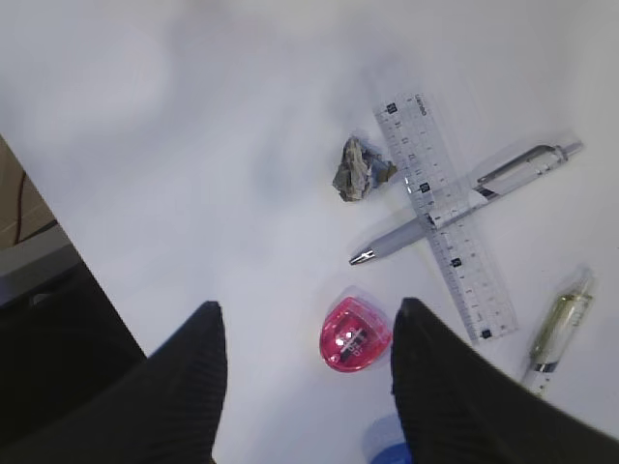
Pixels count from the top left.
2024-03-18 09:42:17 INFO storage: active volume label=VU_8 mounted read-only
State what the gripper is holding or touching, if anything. Nothing; its jaws look empty
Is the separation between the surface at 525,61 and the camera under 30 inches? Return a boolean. True
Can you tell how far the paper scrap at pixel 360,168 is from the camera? Approx. 11.0 inches
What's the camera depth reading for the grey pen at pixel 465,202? Approx. 11.1 inches
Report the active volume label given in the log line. The active volume label is VU_8.
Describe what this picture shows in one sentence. A dark two-fingered gripper is over a white surface with a clear ruler, a pen lying across it, a small crumpled scrap, a rounded pink object, a partly hidden blue object and another pen-like item.
